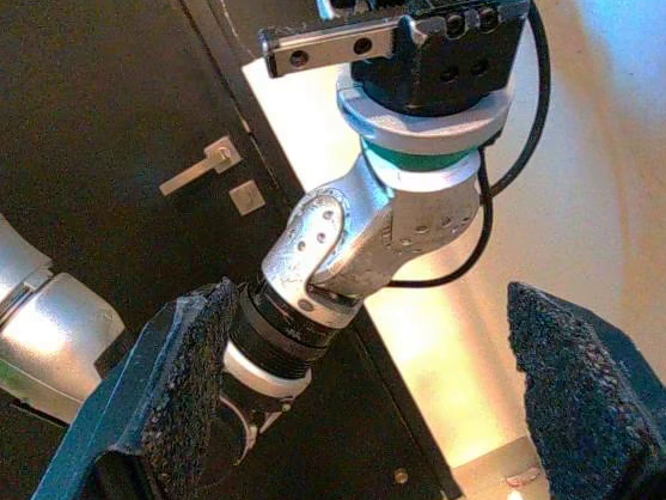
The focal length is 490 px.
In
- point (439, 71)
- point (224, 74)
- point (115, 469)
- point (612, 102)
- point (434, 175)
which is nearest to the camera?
point (115, 469)

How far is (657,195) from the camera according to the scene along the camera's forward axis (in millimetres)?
254

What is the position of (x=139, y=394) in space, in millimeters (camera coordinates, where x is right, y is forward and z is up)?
(-30, 74, -22)

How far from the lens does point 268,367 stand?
24.3 cm

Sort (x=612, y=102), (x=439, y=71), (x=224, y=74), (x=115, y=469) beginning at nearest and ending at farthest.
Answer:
(x=115, y=469) → (x=439, y=71) → (x=612, y=102) → (x=224, y=74)

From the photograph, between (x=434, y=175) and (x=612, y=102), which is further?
(x=612, y=102)

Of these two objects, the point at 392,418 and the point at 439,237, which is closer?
the point at 439,237

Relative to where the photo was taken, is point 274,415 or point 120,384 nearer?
point 120,384

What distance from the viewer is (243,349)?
0.781 ft

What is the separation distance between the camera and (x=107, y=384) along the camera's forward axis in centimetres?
7.8

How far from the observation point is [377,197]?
19.8 centimetres

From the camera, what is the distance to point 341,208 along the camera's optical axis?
21.7cm

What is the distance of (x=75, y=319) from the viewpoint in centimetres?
23.9

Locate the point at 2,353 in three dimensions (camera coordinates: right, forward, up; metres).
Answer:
(-0.156, 0.227, -0.049)

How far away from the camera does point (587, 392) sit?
80mm

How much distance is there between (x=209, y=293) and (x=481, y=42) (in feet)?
0.33

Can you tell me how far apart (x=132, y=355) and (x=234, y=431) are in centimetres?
18.2

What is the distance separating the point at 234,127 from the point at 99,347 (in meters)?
0.59

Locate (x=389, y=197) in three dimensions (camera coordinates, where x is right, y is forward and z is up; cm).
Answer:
(2.2, 19.4, 2.1)

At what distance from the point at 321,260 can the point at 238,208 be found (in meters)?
0.60

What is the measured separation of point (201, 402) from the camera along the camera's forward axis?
89 mm

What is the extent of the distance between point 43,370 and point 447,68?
22.4 cm

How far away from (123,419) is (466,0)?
0.423ft
